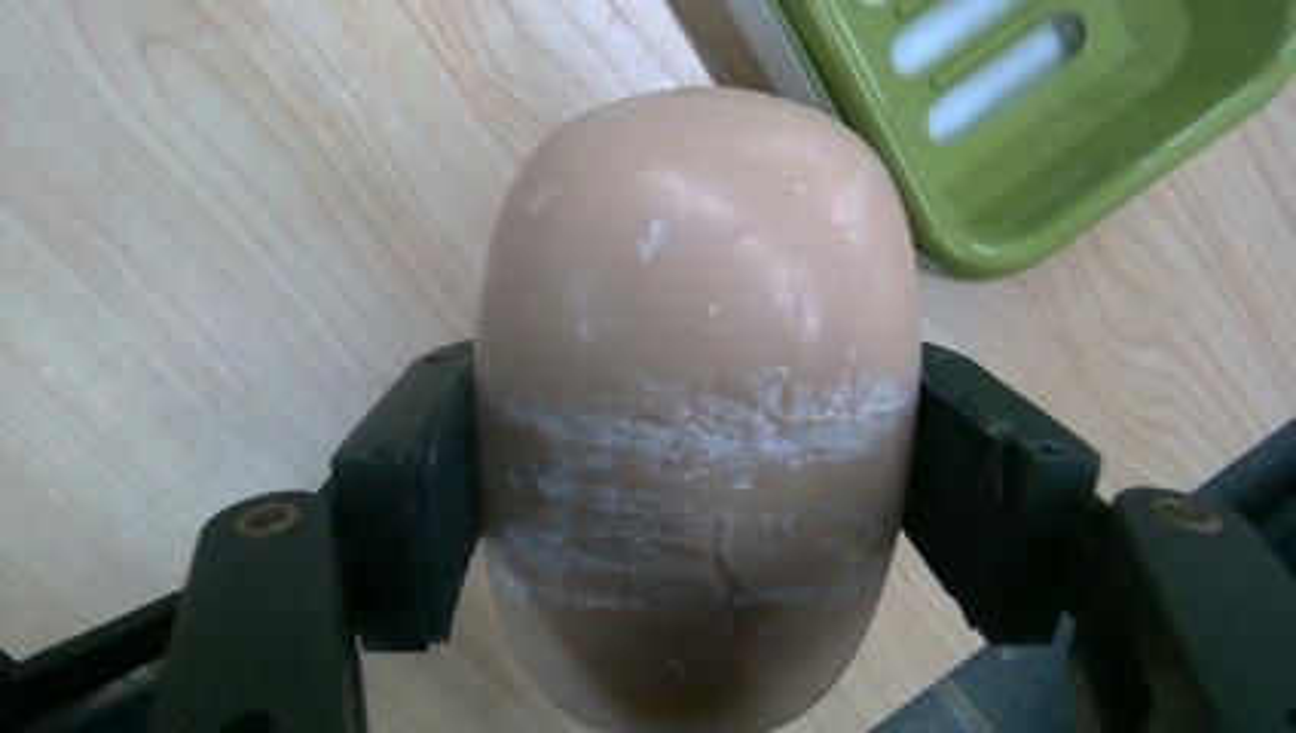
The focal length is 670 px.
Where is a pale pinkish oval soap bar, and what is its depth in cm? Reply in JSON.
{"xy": [695, 404], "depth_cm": 7.4}
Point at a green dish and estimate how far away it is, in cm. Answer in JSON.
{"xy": [1181, 65], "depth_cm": 14.6}
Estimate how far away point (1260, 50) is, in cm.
13.4
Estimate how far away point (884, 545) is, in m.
0.086
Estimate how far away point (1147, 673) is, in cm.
5.6
